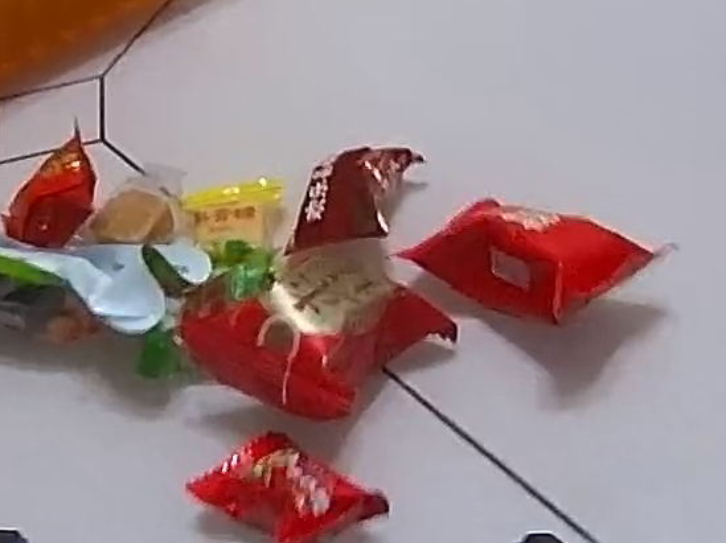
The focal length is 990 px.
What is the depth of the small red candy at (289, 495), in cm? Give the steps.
Physical size ≈ 2.1 cm
Endpoints: (267, 531), (313, 457)
Size in the image = √((313 − 267)² + (531 − 457)²) = 87 px
Distance = focal length × physical size ÷ size in the image = 990 × 2.1 ÷ 87 = 23.9 cm
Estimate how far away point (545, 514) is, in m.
0.235
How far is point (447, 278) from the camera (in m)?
0.276
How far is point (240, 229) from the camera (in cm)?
29.9
